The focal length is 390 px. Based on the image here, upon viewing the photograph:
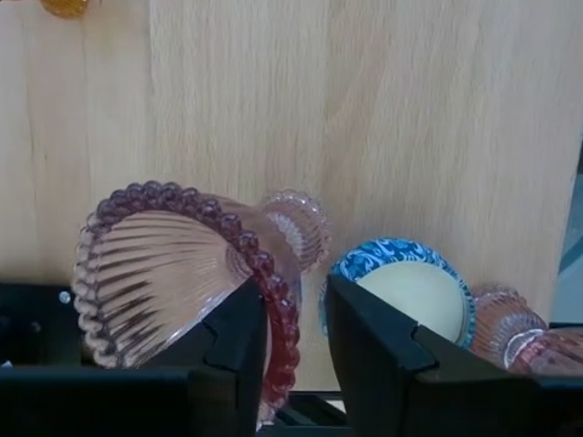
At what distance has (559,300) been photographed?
1.227 m

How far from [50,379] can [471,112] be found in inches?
7.62

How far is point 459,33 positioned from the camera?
0.177m

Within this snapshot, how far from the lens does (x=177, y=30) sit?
0.166 meters

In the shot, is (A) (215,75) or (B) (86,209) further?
(B) (86,209)

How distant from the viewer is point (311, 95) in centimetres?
17.6

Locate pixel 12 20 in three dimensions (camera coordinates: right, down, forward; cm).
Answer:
(-21.6, -15.4, 28.6)

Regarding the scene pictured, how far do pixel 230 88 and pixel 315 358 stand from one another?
138 millimetres

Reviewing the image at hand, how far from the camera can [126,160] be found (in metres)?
0.315

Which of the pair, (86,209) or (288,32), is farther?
(86,209)

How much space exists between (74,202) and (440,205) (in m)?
0.282

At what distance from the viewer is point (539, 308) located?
207 millimetres

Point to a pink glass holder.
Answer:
(170, 285)

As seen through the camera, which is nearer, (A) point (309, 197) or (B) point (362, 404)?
(B) point (362, 404)

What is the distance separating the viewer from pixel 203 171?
0.586ft

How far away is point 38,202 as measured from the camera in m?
0.314

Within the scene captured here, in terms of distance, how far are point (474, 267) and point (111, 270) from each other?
0.548 feet

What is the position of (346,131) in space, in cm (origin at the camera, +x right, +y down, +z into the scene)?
(2.5, -3.9, 18.1)
